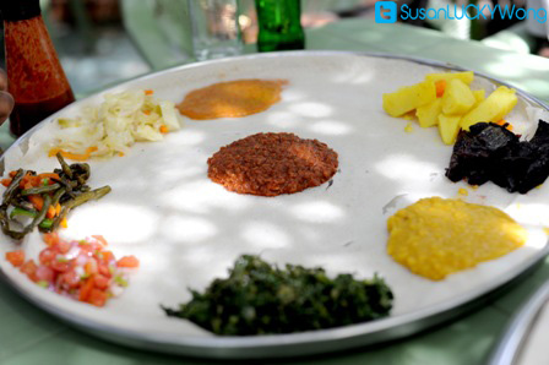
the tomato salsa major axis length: 8.4 cm
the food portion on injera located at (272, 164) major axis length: 10.5 cm
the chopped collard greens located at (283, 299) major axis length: 14.2 cm
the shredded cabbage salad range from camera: 79.6 cm
